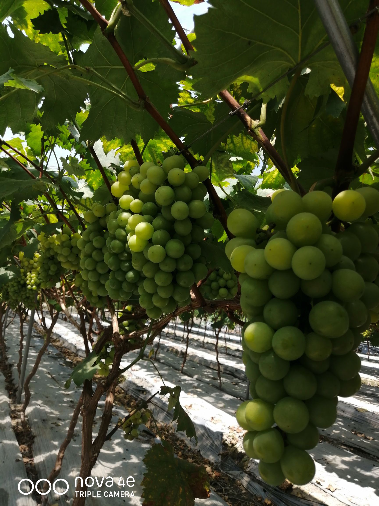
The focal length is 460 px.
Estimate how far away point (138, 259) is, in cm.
43.3
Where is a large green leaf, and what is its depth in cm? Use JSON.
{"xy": [115, 107], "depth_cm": 53.1}
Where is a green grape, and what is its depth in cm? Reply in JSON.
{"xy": [329, 319], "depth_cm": 28.7}
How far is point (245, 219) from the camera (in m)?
0.336
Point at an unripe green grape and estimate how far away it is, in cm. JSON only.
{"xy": [308, 262], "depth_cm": 29.2}
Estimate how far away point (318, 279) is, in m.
0.299
